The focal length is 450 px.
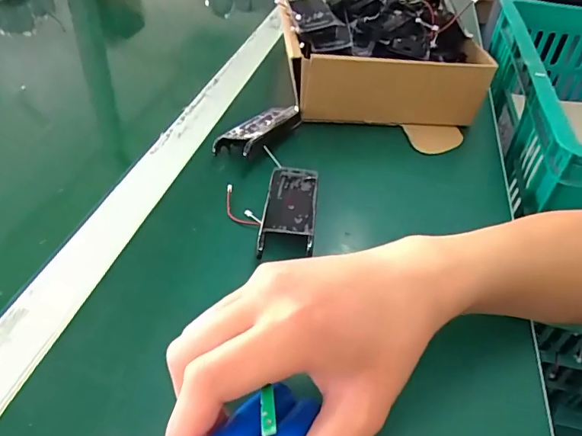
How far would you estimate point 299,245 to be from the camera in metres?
0.334

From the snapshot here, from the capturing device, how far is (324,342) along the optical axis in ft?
0.599

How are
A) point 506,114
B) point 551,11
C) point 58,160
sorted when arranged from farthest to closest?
1. point 58,160
2. point 551,11
3. point 506,114

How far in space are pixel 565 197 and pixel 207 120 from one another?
34.6 centimetres

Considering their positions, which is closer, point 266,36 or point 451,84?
point 451,84

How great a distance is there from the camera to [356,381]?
188 millimetres

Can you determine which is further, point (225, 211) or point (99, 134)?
point (99, 134)

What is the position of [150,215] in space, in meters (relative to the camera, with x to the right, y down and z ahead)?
(-0.112, -0.002, 0.359)

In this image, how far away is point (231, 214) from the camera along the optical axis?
371 millimetres

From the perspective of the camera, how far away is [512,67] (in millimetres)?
588

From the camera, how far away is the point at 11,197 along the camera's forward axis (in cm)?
107.3

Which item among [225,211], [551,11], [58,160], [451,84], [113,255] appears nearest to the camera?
[113,255]

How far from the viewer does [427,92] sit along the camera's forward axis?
0.469m

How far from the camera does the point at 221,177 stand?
40.3cm

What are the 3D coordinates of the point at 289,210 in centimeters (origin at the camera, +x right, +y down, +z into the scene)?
(-0.1, -0.6, 35.5)

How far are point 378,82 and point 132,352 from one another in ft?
1.112

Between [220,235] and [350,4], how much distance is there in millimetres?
338

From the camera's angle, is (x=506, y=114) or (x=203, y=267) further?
(x=506, y=114)

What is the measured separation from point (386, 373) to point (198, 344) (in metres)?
0.082

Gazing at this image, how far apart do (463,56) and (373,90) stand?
13.8cm

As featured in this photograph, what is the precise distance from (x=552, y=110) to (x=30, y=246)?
1208 mm

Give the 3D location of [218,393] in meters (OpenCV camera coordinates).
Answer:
(-0.028, 0.067, 0.171)

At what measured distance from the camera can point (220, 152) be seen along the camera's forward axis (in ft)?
1.393
